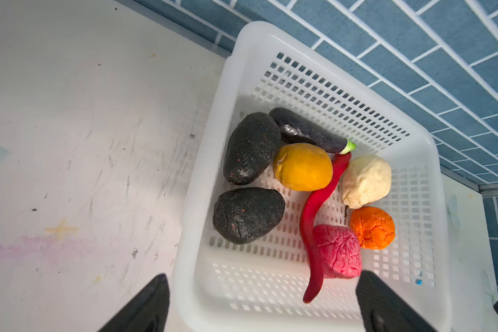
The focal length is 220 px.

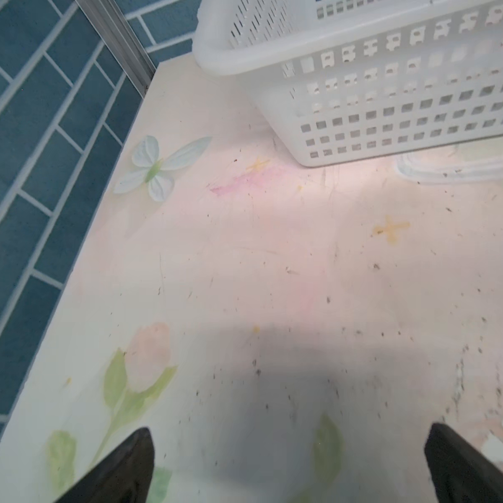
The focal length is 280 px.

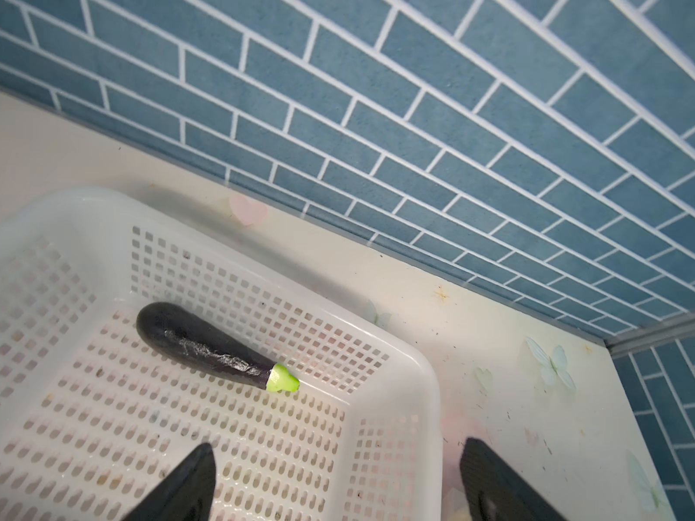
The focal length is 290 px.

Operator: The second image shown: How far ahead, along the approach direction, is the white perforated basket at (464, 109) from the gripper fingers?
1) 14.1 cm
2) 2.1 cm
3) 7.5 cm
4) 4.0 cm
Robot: 1
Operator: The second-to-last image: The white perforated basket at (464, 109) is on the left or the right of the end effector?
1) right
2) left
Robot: 1
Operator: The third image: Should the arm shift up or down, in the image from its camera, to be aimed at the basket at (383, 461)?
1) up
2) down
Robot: 2
